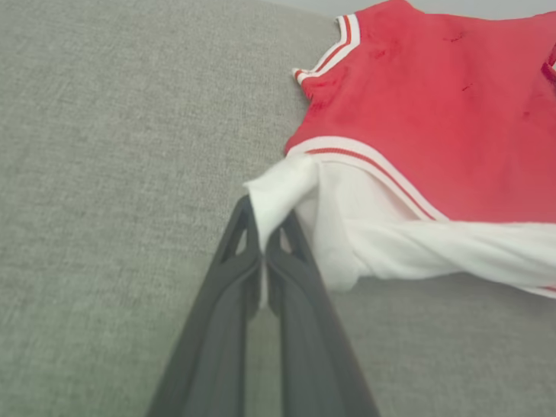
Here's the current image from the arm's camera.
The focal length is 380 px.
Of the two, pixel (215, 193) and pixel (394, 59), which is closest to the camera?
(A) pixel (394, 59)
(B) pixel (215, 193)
B
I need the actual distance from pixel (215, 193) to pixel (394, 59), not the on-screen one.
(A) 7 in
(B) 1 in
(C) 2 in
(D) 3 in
A
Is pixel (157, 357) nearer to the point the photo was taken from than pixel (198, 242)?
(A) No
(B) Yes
B
